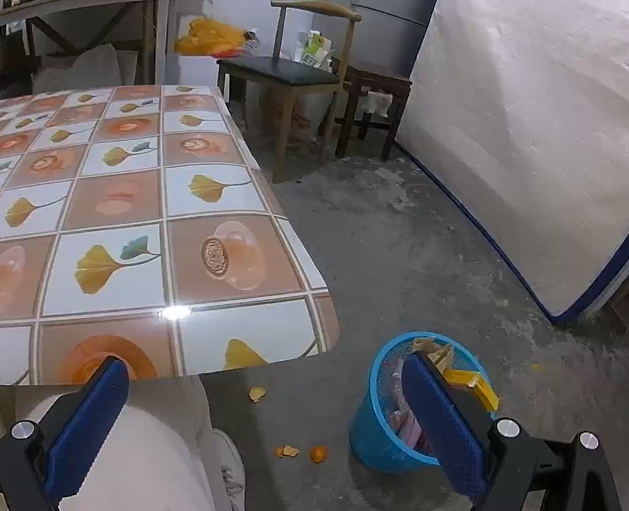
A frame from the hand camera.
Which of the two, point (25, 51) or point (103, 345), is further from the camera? Point (25, 51)
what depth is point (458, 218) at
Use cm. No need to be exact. About 143 centimeters
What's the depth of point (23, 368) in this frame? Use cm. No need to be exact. About 15 centimeters
